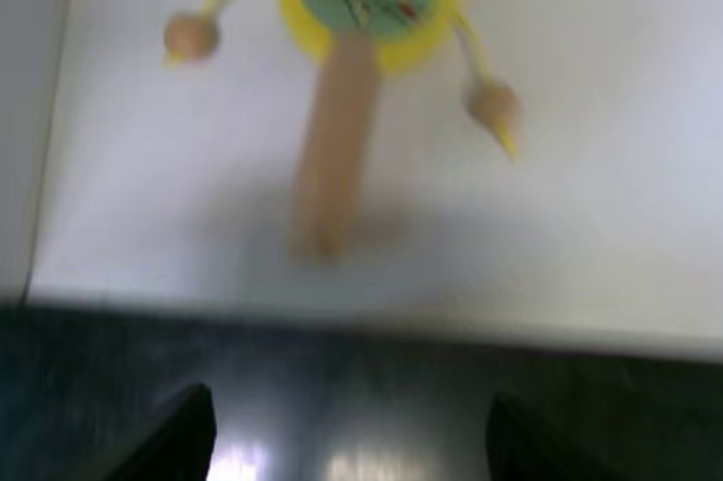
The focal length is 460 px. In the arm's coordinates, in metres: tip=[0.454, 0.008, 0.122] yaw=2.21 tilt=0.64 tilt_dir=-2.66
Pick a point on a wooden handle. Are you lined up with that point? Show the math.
Wooden handle: pixel (330, 174)
Spot straight below the gripper: (343, 324)
Gap right in the picture ≈ -0.006 m
Gap up in the picture ≈ 0.054 m
Picture right, in the arm's axes = (cos(yaw), sin(yaw)) = (cos(2.21), sin(2.21)) = (-0.597, 0.803)
Picture up, in the arm's axes = (-sin(yaw), cos(yaw)) = (-0.803, -0.597)
Move = gap right * picture right + gap up * picture up = -0.006 * (-0.597, 0.803) + 0.054 * (-0.803, -0.597) = (-0.040, -0.037) m
Target = tip + move = (0.454, 0.008) + (-0.040, -0.037) = (0.414, -0.029) m
Distance to move = sqrt((-0.040)^2 + (-0.037)^2) = 0.054 m
Lined up (within 0.02 m)? 0.054 >= 0.02, so no
